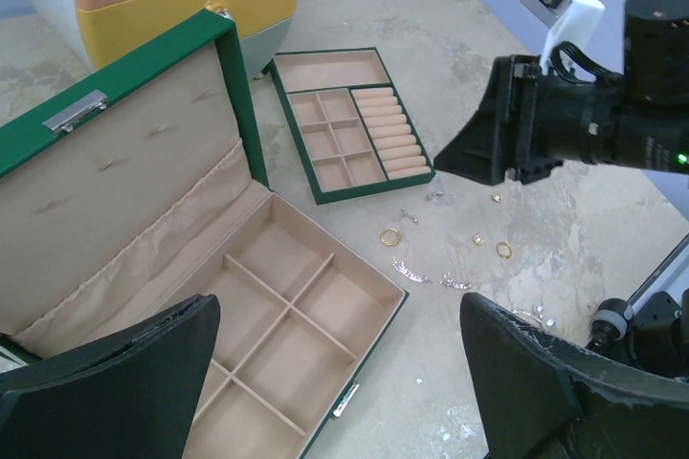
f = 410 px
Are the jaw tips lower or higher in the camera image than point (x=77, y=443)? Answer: Higher
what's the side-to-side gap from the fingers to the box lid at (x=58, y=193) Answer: Left by 16.2 cm
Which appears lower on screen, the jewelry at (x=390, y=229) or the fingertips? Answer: The fingertips
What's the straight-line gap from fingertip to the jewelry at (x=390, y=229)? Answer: Approximately 34.6 cm
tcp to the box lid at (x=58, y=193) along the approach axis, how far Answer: Approximately 9.0 cm
